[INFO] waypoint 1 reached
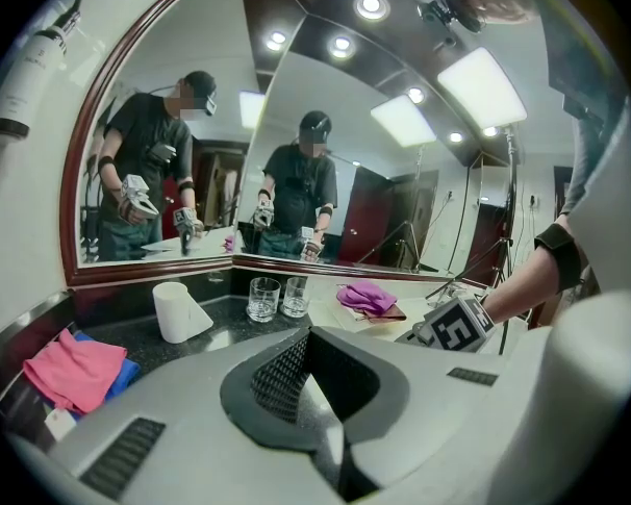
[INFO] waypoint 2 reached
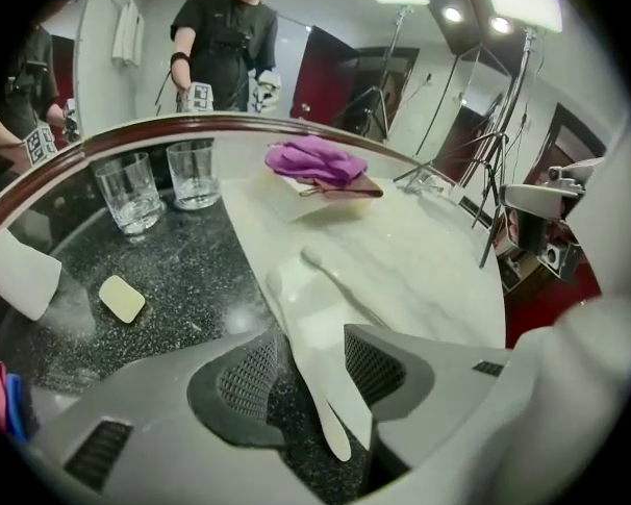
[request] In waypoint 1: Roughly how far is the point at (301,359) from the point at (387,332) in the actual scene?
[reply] Somewhere around 44.9 centimeters.
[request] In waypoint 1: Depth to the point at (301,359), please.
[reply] 8.8 centimeters from the camera.
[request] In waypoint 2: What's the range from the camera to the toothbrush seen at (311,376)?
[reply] It's 11.1 centimeters away.
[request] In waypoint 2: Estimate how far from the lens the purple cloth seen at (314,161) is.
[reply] I'd estimate 23.3 centimeters.
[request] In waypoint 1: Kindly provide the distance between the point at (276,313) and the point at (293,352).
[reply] 36.8 centimeters
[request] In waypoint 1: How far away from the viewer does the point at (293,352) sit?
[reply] Roughly 8.1 centimeters from the viewpoint.
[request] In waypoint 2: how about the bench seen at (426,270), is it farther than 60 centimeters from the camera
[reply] nope
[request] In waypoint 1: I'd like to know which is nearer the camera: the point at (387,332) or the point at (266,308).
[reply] Looks like the point at (266,308).
